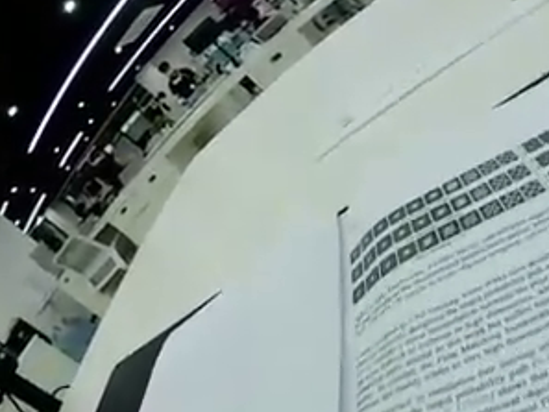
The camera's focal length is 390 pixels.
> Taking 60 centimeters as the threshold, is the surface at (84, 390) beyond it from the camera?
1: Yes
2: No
2
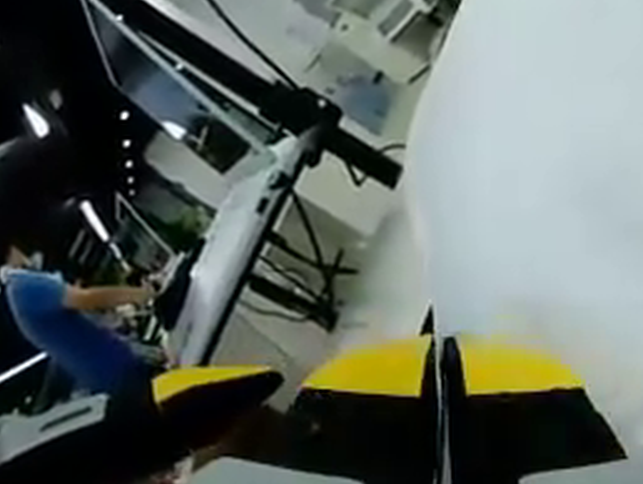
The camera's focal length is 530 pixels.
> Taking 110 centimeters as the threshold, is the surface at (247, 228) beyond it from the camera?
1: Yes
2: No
2
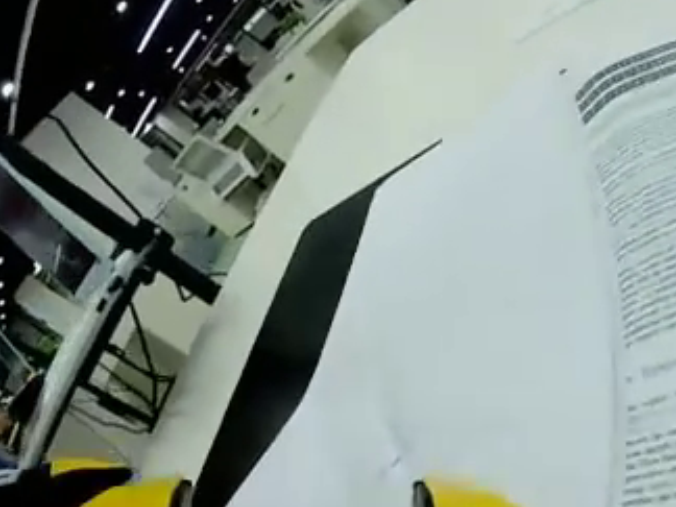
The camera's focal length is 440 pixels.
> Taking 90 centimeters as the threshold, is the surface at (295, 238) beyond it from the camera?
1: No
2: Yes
1
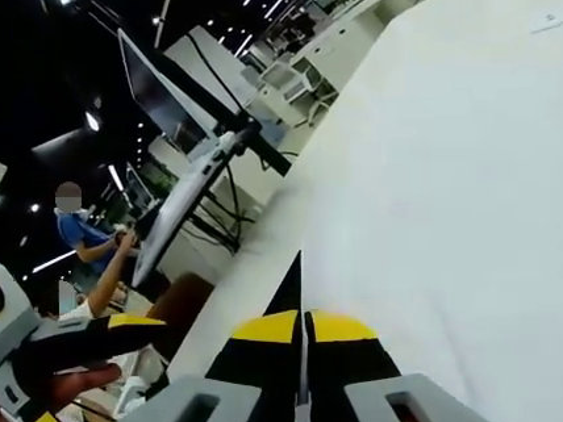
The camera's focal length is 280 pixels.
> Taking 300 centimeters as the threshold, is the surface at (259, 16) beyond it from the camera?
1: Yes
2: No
1
